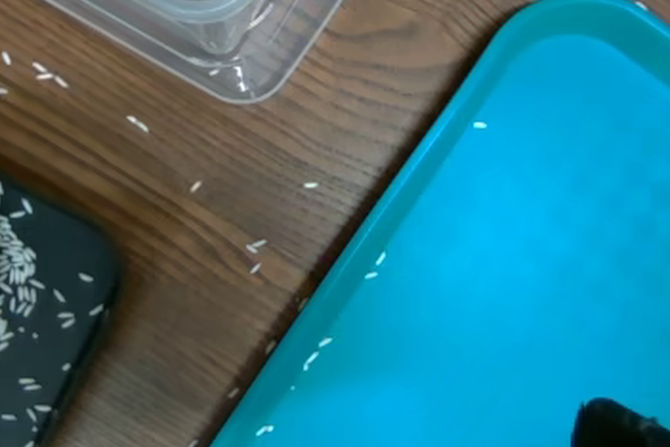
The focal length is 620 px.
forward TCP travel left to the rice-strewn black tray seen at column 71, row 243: 16.5 cm
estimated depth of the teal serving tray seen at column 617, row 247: 28.0 cm
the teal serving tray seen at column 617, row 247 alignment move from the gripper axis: right 15.4 cm, down 6.9 cm
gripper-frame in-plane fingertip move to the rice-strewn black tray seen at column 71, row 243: left 9.0 cm, down 6.3 cm
